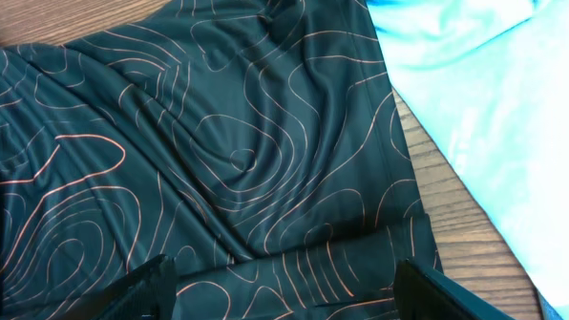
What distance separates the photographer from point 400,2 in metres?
0.216

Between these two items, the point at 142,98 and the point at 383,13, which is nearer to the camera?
the point at 383,13

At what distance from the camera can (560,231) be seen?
0.644 ft

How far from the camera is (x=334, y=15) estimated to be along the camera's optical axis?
229mm

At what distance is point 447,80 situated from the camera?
217mm

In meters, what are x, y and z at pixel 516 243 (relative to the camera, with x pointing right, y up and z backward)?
(0.158, -0.056, -0.208)

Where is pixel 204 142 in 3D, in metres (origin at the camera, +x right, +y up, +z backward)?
(-0.068, 0.015, -0.264)

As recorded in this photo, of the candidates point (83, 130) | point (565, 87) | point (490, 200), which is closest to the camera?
point (565, 87)

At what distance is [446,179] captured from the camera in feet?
0.746

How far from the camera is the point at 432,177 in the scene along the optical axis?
0.753ft

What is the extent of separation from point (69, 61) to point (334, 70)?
24.4 cm

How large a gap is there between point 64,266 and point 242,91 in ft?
0.776

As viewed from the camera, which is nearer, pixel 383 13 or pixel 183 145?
pixel 383 13

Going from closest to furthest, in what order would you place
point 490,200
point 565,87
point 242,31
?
point 565,87 → point 490,200 → point 242,31

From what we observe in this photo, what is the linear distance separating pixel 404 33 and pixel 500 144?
0.101 metres

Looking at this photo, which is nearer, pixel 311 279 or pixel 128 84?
pixel 311 279

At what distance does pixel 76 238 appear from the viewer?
0.288m

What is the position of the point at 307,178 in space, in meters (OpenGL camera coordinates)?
(0.018, -0.014, -0.245)

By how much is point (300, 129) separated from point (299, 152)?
0.018m

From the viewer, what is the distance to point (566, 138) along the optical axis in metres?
0.191

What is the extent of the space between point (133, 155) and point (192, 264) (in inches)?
4.29

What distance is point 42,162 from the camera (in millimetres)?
296

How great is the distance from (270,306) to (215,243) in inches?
2.65
